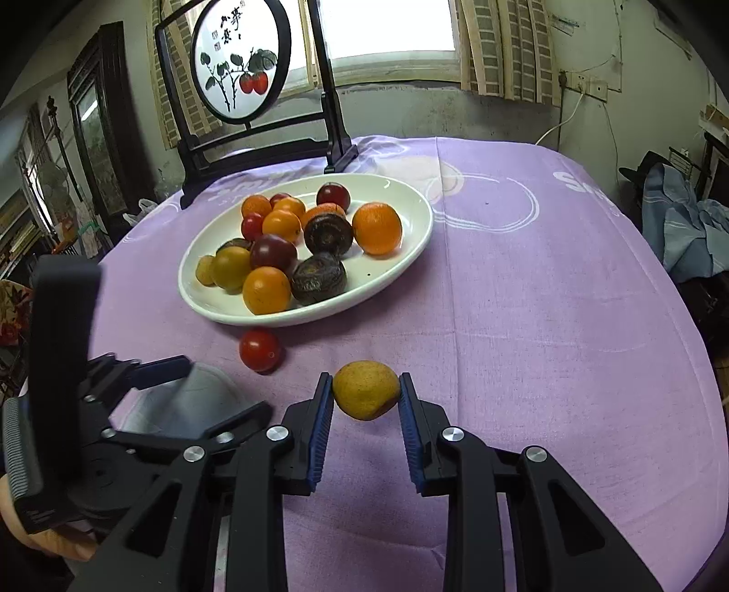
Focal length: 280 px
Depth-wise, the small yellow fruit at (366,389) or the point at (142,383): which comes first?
The small yellow fruit at (366,389)
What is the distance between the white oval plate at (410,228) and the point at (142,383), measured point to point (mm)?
259 millimetres
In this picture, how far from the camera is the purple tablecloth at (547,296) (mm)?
188 millimetres
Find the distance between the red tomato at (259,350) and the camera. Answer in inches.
6.8 inches
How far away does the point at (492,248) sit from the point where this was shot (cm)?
23.5 centimetres
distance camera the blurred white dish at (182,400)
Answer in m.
0.172 metres
